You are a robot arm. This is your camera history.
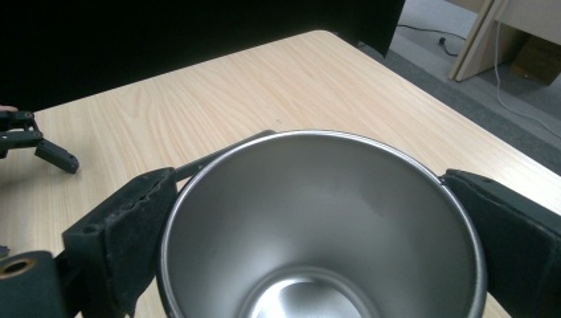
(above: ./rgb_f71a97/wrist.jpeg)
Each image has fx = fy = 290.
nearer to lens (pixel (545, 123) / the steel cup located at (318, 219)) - The steel cup located at (318, 219).
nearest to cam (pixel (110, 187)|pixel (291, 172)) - Pixel (291, 172).
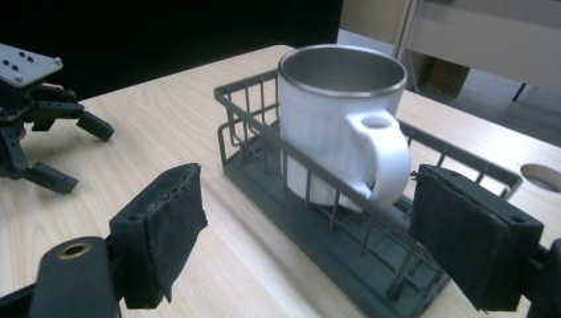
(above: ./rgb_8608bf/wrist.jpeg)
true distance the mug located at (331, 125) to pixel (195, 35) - 89.8 centimeters.
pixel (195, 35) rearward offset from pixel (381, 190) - 77.2 centimeters.
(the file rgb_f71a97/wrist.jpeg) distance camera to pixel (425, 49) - 178.4 centimeters.
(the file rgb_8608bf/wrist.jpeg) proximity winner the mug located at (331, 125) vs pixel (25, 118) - The mug located at (331, 125).
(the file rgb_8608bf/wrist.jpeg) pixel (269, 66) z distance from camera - 57.7 centimeters.
